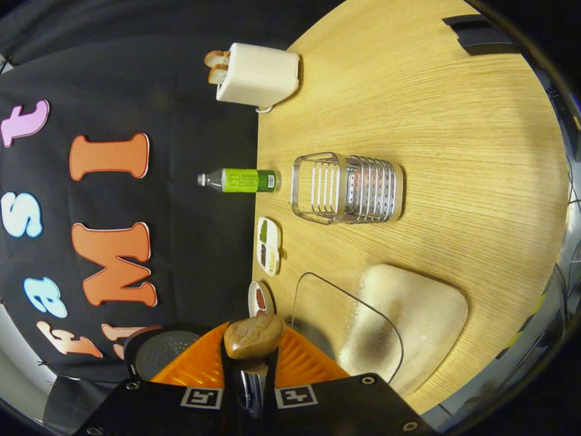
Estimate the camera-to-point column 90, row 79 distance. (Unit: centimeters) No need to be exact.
about 46 cm

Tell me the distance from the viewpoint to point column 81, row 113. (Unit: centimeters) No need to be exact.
about 49 cm

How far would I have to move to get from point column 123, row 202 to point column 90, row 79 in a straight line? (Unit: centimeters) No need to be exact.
about 56 cm

